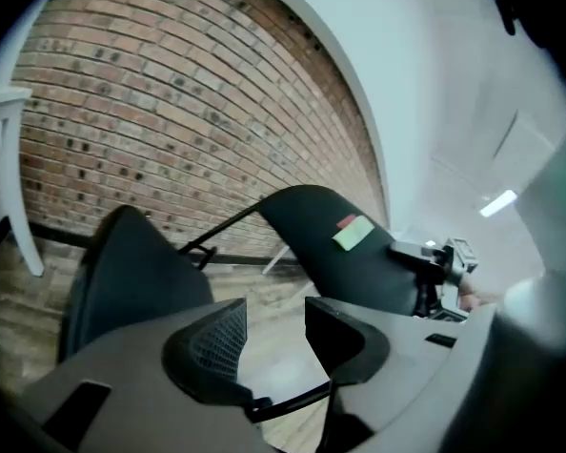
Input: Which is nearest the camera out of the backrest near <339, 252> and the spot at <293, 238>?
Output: the backrest near <339, 252>
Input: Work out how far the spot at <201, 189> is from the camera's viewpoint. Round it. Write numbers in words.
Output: sixty-one centimetres
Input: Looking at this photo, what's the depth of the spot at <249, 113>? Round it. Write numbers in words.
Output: fifty centimetres
